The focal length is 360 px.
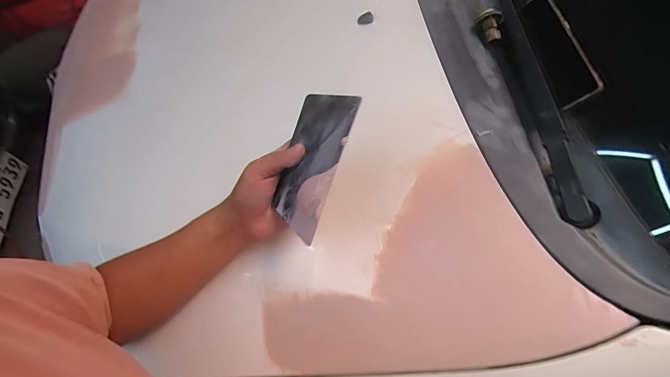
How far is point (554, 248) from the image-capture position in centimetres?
38.1

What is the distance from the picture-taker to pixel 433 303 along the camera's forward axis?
1.293ft

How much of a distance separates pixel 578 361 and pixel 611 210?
6.69 inches

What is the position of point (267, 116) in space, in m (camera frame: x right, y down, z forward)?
(-0.197, -0.212, 1.057)

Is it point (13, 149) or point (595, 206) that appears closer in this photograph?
point (595, 206)

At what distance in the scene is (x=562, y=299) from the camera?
364 mm

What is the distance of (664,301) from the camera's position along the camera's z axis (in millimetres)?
346

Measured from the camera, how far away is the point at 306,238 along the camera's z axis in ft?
1.110

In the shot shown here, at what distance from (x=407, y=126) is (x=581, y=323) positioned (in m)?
0.281

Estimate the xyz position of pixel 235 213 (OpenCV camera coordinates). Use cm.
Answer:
(-11.0, 2.8, 39.8)

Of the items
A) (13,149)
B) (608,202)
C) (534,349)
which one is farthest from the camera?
(13,149)

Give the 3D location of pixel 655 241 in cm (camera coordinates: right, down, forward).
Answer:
(33.7, 5.6, 37.7)

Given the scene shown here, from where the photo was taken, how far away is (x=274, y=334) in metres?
0.435

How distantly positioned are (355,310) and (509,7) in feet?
1.542

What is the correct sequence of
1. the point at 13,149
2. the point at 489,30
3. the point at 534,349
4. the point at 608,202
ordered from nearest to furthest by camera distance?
the point at 534,349
the point at 608,202
the point at 489,30
the point at 13,149

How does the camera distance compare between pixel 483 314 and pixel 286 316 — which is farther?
pixel 286 316

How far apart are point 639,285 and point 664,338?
0.050m

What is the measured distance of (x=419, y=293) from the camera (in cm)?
39.9

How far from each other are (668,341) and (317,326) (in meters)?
0.340

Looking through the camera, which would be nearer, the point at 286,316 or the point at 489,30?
the point at 286,316

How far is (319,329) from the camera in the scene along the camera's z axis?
420 mm

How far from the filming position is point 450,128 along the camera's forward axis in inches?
17.95

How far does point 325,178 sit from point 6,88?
1.756 meters
